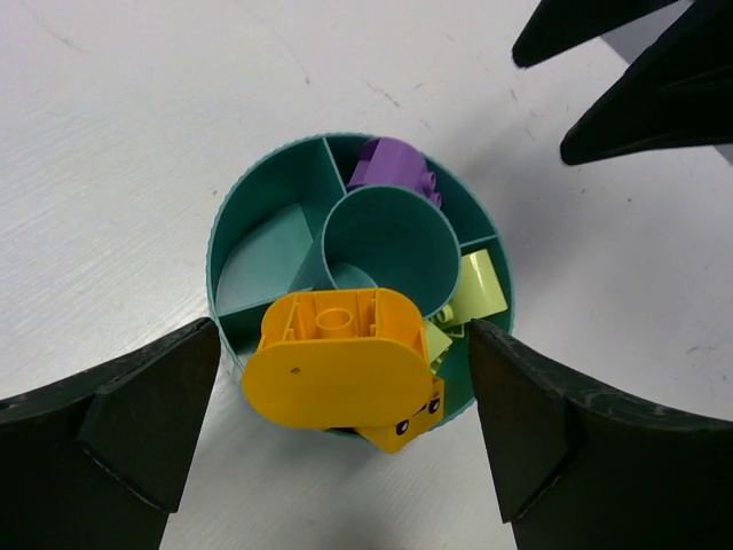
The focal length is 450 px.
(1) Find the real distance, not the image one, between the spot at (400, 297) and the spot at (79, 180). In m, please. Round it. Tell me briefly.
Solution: Straight-line distance, the spot at (400, 297) to the spot at (79, 180): 0.23 meters.
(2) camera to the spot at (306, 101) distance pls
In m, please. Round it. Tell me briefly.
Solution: The range from the camera to the spot at (306, 101) is 0.34 meters.
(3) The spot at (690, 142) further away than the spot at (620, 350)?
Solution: no
